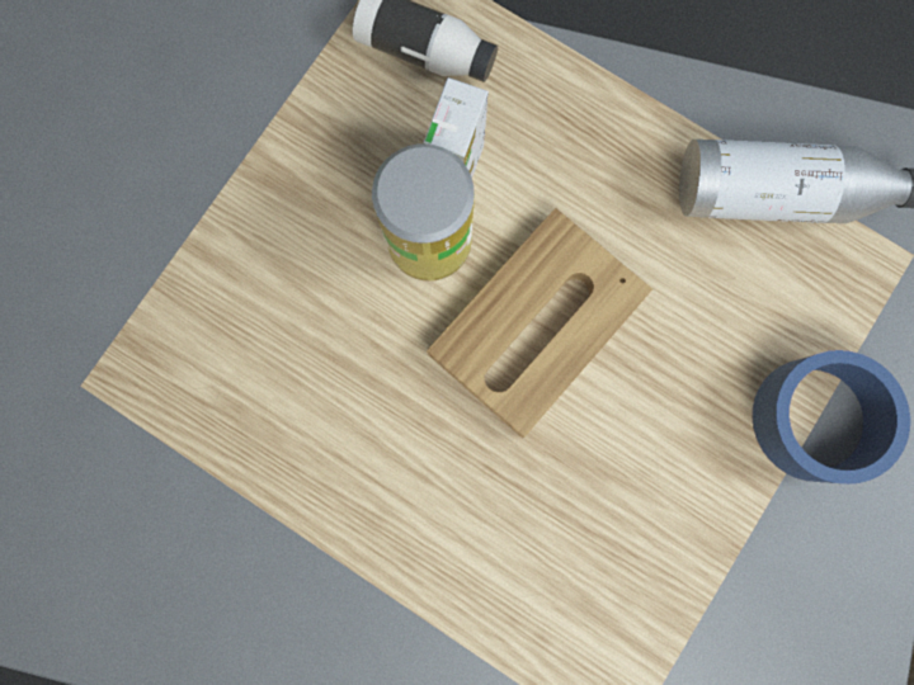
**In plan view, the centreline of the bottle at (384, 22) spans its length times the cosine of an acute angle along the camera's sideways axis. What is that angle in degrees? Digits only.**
23

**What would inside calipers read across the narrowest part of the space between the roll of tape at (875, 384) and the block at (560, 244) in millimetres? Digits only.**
111

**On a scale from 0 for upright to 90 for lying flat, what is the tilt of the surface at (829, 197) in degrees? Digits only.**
51

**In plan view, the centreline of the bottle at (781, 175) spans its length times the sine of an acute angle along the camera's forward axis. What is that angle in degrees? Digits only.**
3

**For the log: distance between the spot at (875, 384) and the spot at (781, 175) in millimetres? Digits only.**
166

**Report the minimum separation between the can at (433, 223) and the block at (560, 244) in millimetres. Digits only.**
26

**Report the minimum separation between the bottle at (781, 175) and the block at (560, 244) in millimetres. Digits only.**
61

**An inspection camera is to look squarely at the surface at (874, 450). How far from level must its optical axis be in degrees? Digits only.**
0

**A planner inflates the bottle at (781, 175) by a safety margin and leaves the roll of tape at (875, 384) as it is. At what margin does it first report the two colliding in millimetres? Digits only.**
101

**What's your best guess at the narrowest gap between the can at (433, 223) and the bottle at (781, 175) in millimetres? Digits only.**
164

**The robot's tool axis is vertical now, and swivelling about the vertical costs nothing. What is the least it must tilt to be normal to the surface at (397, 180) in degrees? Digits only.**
0

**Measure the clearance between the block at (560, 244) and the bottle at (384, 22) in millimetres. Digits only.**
117

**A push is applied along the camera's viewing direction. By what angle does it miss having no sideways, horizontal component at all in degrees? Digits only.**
8

